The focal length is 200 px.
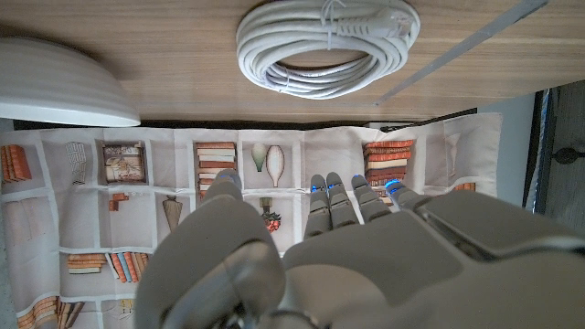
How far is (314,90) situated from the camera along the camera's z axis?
0.250 meters

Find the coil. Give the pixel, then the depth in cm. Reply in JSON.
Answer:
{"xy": [329, 44], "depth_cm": 13.9}

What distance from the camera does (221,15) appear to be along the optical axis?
0.500 feet

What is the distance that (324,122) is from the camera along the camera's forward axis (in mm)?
627

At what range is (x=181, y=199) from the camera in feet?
2.192

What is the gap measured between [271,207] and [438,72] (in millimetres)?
536

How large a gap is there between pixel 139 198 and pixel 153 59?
0.622 meters

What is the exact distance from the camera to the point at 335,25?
0.129 meters

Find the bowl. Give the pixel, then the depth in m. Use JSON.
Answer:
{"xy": [57, 84], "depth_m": 0.176}

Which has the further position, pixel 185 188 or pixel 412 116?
pixel 185 188

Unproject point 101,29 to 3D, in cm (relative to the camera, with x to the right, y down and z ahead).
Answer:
(-16.6, -11.5, 17.4)

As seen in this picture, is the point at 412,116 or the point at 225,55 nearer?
the point at 225,55

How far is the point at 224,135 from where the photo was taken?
632mm

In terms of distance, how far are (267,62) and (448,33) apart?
15.4 centimetres

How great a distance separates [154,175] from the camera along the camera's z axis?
67.7 cm

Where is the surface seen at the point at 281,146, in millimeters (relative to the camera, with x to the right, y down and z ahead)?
(-37, -83, 655)

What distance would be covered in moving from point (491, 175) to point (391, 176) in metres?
0.298

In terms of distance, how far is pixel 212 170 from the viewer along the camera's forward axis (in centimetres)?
65.6

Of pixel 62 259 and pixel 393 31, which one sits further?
pixel 62 259
